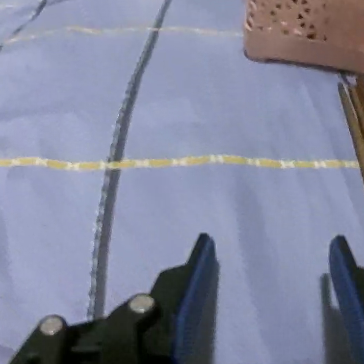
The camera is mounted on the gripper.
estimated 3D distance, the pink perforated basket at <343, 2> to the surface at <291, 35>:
1.9 in
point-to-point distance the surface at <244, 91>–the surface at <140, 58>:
3.4 in
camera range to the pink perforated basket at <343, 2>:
7.1 in
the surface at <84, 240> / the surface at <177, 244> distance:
1.8 in
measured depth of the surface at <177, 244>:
5.7 in
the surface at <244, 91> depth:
8.3 in
